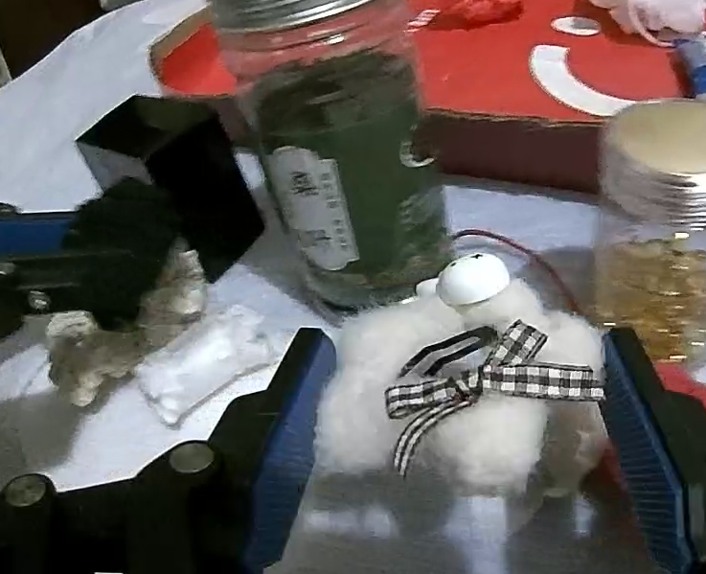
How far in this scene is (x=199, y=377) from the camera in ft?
0.636

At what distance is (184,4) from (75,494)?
62.8 cm

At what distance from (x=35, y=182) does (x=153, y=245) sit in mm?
255

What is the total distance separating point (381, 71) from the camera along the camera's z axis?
14.9 cm

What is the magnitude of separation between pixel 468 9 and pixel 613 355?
0.313 m

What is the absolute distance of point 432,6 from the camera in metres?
0.414

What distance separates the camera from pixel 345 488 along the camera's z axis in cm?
16.8

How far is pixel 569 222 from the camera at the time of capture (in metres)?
0.219

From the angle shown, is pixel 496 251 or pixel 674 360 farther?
pixel 496 251

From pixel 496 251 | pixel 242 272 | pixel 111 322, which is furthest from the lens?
pixel 242 272

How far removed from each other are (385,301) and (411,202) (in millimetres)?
38

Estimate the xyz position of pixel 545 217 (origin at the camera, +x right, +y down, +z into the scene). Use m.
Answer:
(0.076, -0.027, 0.224)

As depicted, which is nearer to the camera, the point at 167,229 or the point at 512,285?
the point at 512,285

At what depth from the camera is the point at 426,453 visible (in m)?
0.104

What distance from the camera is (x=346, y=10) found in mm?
134

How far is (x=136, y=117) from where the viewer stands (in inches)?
9.44

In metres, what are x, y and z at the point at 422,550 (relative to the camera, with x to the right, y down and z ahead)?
(0.016, 0.072, 0.148)

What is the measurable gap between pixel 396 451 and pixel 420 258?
0.095 meters

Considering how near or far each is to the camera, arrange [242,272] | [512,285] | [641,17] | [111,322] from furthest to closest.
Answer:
[641,17] → [242,272] → [111,322] → [512,285]

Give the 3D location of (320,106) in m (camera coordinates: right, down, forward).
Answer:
(-0.009, -0.047, 0.150)

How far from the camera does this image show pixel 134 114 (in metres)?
0.242

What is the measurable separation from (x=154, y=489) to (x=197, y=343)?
0.127 meters
